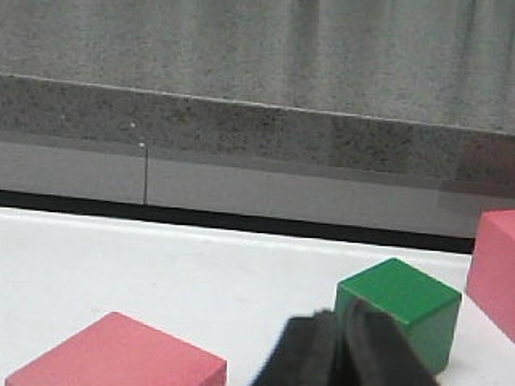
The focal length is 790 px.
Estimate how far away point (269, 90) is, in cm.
54.6
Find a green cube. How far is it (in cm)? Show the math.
Pixel: (398, 290)
Opposite edges: (350, 278), (453, 337)
Size in pixels = √((453 - 350)² + (337 - 278)²) = 119 px
True size ≈ 6.4 cm
Distance = focal length × true size / size in pixels = 790 × 6.4 / 119 = 42.5 cm
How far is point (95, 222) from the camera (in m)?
0.541
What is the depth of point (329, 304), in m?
0.486
